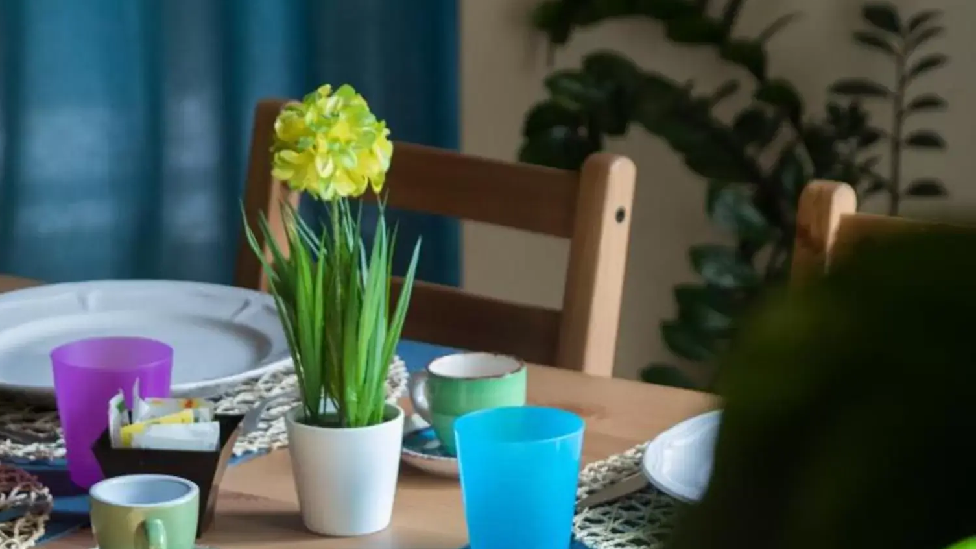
From end to end, how long is the black packet holder at [176, 464] (m)?

0.08

Farther one, the black packet holder at [176, 464] or the round white plate at [102, 310]?

round white plate

